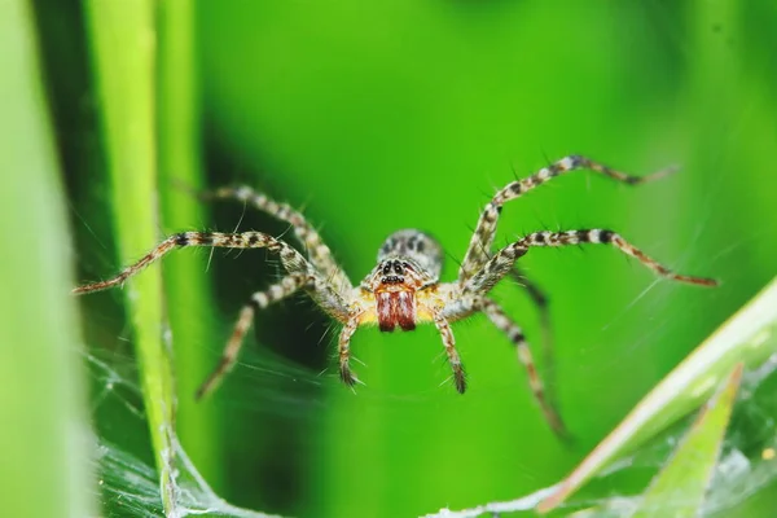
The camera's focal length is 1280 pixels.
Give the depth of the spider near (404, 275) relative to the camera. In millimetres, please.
60 millimetres
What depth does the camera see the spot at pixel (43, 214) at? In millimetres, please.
43 millimetres
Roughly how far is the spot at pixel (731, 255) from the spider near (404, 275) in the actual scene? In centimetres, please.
1.5 centimetres
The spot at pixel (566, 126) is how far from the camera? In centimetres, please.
5.6 centimetres
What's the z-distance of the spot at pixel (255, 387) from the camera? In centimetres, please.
5.9 centimetres
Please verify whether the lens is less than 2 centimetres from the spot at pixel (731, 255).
No
